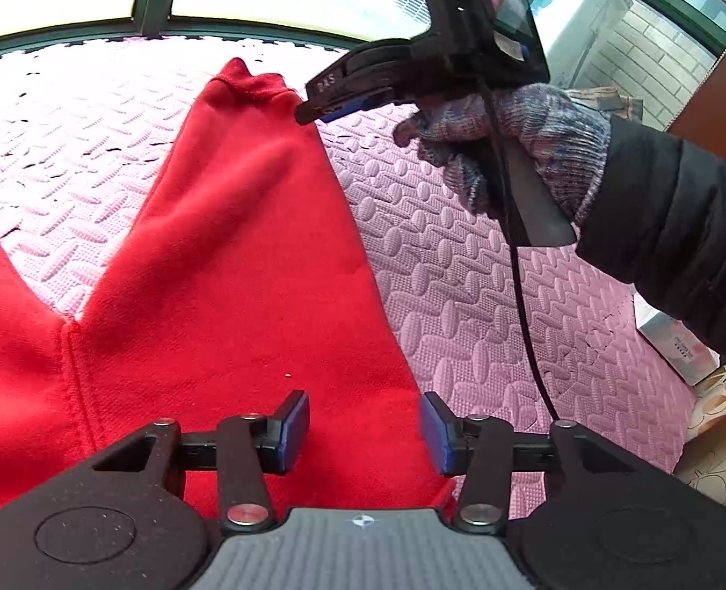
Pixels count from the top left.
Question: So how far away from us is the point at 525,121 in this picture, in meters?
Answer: 0.178 meters.

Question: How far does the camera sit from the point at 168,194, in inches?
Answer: 8.6 inches.

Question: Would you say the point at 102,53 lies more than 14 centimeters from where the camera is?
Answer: Yep.

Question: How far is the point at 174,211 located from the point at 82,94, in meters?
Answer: 0.223 meters.

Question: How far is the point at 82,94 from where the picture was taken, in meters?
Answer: 0.273 meters.

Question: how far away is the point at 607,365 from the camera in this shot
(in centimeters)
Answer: 31.5 centimeters.

